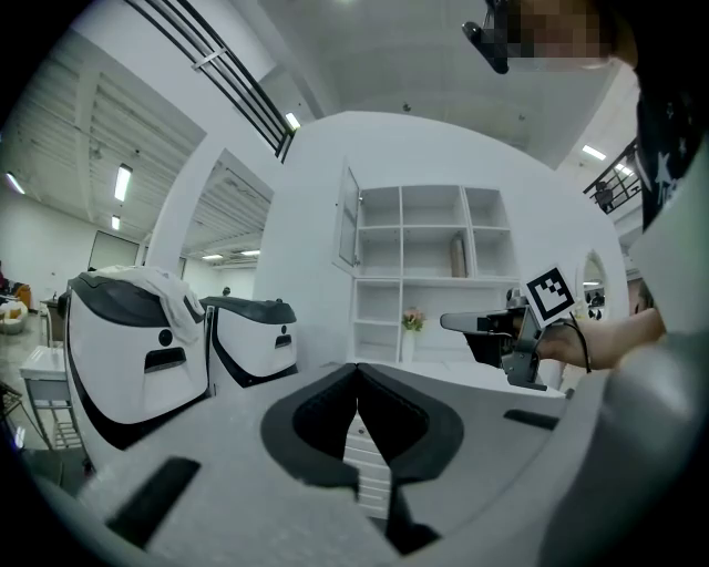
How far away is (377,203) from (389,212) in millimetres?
121

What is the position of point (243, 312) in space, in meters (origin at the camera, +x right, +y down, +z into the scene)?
(-0.586, 0.160, 0.777)

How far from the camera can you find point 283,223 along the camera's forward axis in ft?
5.216

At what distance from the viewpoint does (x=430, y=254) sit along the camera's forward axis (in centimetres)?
112.7

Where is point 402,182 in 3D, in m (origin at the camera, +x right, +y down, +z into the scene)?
(0.416, -0.875, 1.299)

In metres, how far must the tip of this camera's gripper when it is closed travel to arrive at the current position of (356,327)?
0.908

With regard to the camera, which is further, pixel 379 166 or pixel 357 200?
pixel 379 166

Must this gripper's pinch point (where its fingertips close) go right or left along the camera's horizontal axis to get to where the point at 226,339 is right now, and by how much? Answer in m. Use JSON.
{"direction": "left", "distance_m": 0.677}

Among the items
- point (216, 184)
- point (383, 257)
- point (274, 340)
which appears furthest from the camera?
point (216, 184)

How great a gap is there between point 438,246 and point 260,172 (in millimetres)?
1908

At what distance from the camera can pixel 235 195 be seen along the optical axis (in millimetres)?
2025

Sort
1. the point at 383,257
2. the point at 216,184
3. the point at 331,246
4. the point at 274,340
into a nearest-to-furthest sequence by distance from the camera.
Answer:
the point at 274,340 < the point at 383,257 < the point at 331,246 < the point at 216,184

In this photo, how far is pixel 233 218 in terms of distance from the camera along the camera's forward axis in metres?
2.548

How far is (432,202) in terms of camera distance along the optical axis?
1.119 metres

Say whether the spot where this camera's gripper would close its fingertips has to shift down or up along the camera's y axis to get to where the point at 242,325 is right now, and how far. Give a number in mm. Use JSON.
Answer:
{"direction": "down", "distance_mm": 167}

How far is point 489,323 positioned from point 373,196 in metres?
1.183

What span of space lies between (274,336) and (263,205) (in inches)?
94.14

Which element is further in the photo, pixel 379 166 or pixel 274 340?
pixel 379 166

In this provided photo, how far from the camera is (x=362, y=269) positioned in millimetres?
1188

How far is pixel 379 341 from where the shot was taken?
1.115 m

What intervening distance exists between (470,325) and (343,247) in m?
0.688

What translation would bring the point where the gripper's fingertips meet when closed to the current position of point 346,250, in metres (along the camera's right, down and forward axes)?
(-0.053, -0.216, 0.736)

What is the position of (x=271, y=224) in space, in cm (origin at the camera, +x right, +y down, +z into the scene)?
(-89.0, -62.8, 163.8)

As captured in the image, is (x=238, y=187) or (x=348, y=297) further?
(x=238, y=187)

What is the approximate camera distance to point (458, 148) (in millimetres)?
1212

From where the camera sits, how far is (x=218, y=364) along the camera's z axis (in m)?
0.681

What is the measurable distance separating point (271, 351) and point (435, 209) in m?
1.485
